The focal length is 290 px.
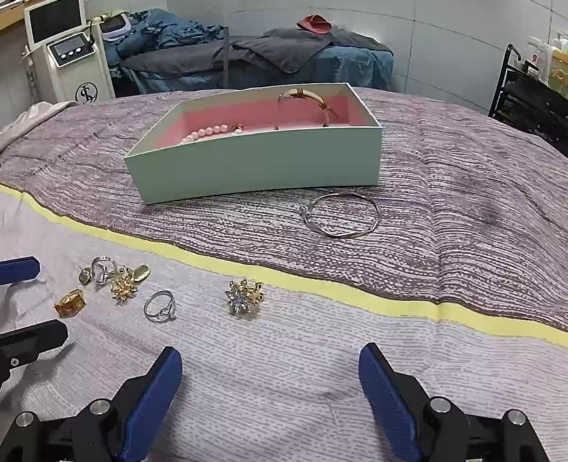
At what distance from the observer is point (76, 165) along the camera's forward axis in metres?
0.325

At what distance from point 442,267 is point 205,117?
29.9cm

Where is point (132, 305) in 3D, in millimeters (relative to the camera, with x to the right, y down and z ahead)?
(-89, 42, 149)

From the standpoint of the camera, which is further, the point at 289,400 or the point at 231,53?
the point at 231,53

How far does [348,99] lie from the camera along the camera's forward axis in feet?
0.977

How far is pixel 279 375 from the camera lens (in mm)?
111

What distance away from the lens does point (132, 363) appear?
0.118 metres

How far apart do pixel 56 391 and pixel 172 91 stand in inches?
58.00

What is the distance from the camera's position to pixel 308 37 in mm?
799

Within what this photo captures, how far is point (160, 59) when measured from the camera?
4.153 feet

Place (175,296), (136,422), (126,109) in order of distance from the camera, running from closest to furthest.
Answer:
1. (136,422)
2. (175,296)
3. (126,109)

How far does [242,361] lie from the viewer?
4.67 inches

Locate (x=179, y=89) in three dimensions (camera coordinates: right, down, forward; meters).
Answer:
(-0.486, -0.696, 1.215)

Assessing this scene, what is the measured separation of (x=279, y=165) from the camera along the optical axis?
8.26 inches

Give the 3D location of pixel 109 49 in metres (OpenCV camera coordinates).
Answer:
(-1.153, -1.307, 1.435)

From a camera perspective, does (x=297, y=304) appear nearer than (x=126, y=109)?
Yes

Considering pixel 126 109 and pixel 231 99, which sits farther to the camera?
pixel 126 109

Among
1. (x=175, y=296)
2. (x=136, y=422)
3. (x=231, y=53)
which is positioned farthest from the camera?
(x=231, y=53)

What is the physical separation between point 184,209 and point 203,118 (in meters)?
0.159

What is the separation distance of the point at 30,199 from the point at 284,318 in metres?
0.355

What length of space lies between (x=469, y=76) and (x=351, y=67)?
1.941 feet

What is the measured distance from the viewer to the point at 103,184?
281mm

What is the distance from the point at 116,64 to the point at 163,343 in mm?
2120
